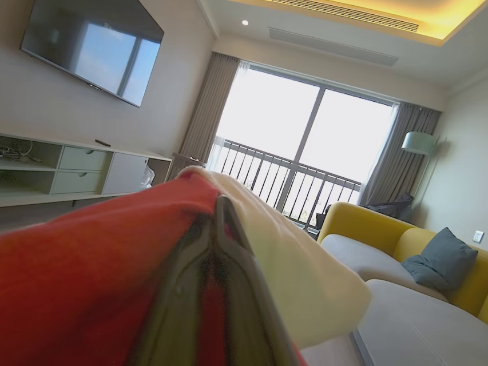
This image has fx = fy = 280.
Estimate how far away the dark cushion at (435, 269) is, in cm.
154.9
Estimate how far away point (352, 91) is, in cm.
339.0
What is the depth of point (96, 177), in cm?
179.9
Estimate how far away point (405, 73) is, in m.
3.097
